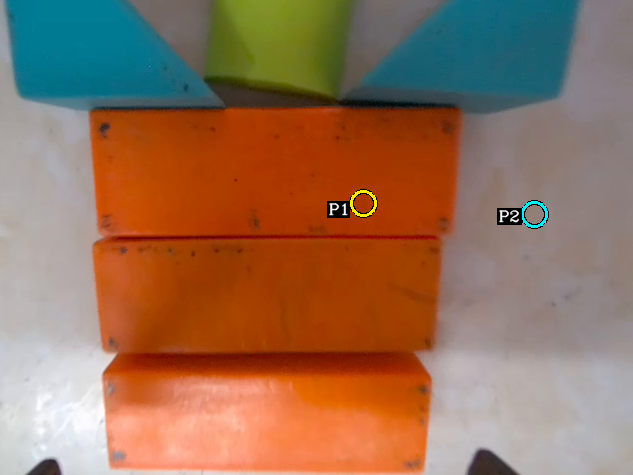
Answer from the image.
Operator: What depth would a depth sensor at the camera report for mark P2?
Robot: About 12.9cm.
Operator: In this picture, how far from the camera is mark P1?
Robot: About 10.6cm.
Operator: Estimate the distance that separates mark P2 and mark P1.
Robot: About 5.4cm.
